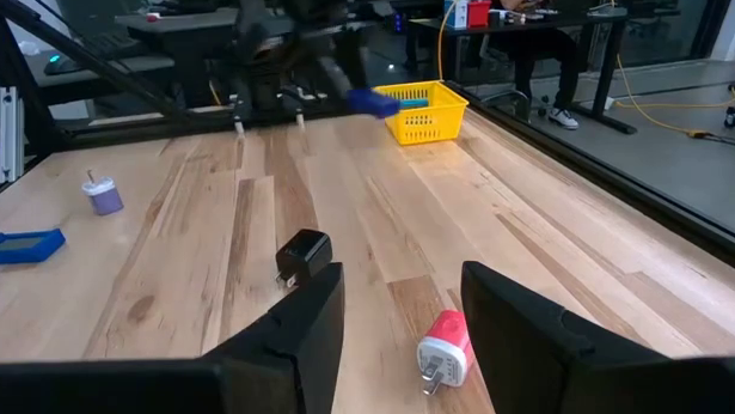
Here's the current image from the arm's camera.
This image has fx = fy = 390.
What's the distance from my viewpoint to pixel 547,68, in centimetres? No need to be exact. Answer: 369
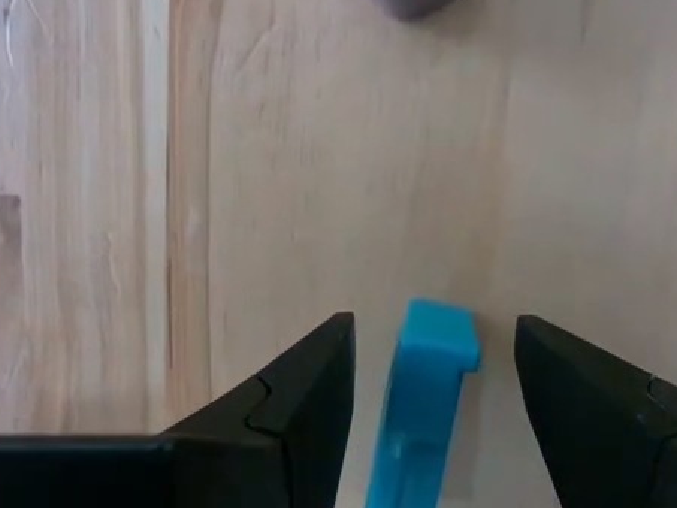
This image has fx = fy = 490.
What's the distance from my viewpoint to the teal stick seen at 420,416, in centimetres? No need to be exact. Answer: 10
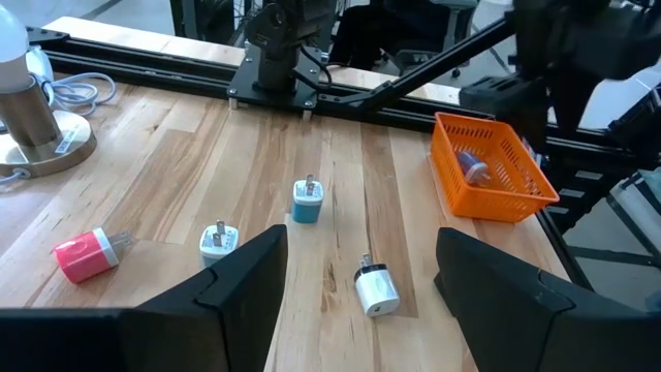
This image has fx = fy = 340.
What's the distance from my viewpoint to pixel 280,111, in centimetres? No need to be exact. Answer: 49
